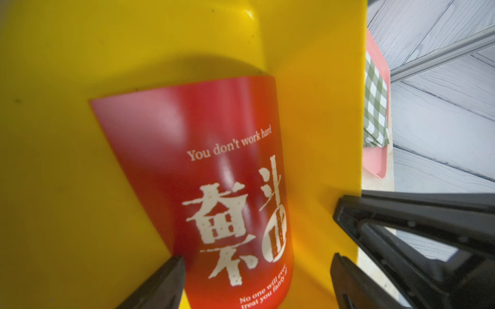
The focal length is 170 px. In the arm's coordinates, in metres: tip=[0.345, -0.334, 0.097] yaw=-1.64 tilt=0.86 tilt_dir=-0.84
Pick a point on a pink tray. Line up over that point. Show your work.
Pink tray: at (375, 156)
Going straight down, the gripper lands at: (253, 261)
Gap right in the image ≈ 0.408 m
Gap up in the image ≈ 0.098 m
Image right, in the arm's axes = (cos(yaw), sin(yaw)) = (cos(-1.64), sin(-1.64)) = (-0.069, -0.998)
Image up, in the arm's axes = (-sin(yaw), cos(yaw)) = (0.998, -0.069)
Move = gap right × image right + gap up × image up = 0.408 × (-0.069, -0.998) + 0.098 × (0.998, -0.069) = (0.070, -0.414) m
Target = tip + move = (0.345, -0.334) + (0.070, -0.414) = (0.415, -0.748) m
Length of the move = √(0.070² + (-0.414)²) = 0.420 m
Lined up to begin with (within 0.02 m)? 0.420 ≥ 0.02, so no
